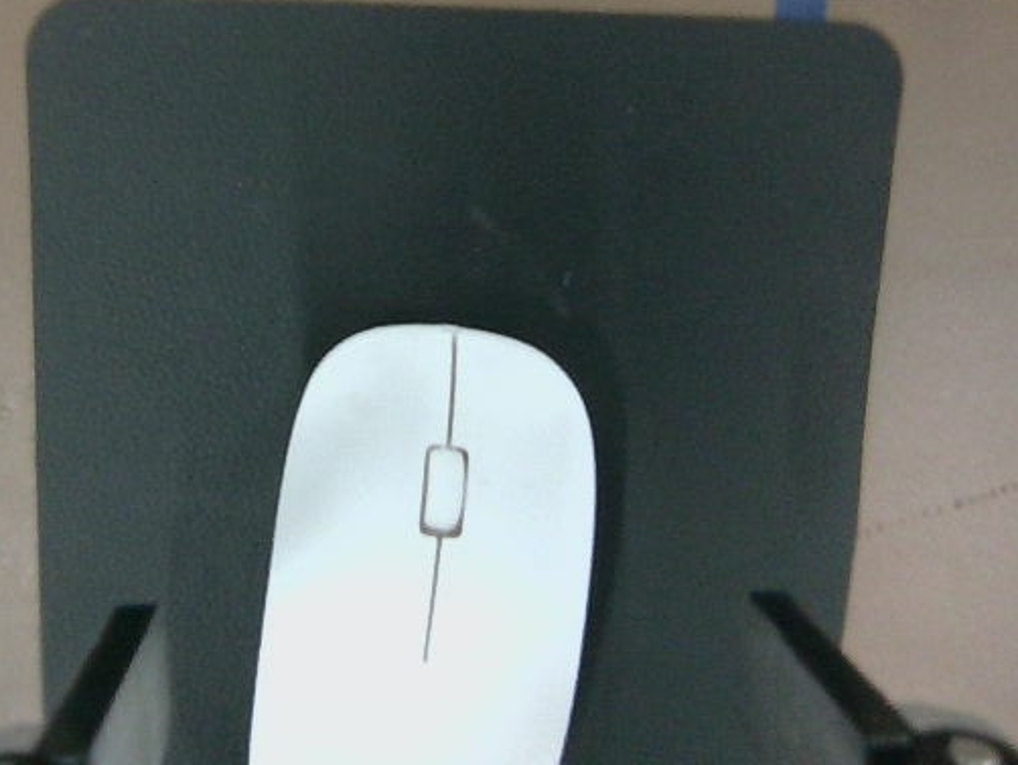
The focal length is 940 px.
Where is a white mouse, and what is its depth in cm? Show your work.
Position in the image: (426, 611)
Opposite edges: (276, 536), (588, 575)
Apparent span = sqrt((588 - 276)**2 + (575 - 536)**2) = 314 px
True span ~ 5.6 cm
Depth = focal length * true span / apparent span = 940 * 5.6 / 314 = 16.8 cm
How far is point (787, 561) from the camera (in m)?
0.194
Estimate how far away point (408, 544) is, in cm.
16.4
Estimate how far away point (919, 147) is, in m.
0.181
